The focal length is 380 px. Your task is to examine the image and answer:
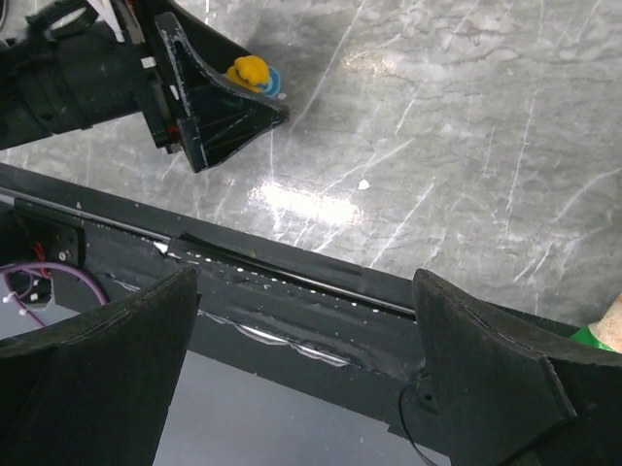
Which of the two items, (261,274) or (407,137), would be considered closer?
(407,137)

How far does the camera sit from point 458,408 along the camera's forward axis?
10.1cm

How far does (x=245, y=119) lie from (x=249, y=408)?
1.051ft

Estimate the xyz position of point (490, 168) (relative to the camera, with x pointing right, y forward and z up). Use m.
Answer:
(0.134, 0.296, 0.049)

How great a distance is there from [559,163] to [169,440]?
527mm

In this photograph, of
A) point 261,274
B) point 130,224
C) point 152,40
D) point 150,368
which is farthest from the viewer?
point 130,224

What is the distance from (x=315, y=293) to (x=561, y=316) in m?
0.209

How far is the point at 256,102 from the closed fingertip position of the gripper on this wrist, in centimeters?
16.6

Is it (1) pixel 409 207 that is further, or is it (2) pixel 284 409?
(2) pixel 284 409

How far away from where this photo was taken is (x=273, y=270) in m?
0.384

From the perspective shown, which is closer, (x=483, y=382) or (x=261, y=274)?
(x=483, y=382)

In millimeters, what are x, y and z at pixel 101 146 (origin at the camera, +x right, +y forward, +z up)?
(-239, 419, 94)

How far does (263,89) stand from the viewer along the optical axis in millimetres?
308

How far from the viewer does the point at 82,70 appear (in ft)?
0.719

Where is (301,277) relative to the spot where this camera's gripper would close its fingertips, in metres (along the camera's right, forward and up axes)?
(-0.011, 0.226, -0.027)

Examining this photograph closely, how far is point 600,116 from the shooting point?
26.5cm

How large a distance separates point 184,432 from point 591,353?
512 mm

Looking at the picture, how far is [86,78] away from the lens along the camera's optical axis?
0.725ft

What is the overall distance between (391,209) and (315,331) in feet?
0.472

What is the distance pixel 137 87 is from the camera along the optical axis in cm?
22.7

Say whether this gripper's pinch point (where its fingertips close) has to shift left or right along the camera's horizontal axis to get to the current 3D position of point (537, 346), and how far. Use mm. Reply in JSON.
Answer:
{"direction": "right", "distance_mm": 48}

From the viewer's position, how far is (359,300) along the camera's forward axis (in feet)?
1.181

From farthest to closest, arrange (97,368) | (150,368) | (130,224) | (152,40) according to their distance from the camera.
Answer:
(130,224) > (152,40) > (150,368) > (97,368)

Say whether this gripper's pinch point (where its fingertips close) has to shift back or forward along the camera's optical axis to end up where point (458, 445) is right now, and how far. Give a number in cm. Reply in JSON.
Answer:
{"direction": "back", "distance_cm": 4.8}

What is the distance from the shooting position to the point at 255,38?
335 mm

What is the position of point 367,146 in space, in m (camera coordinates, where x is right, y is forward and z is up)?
(0.042, 0.323, 0.072)

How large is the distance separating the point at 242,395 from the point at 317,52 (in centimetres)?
36.2
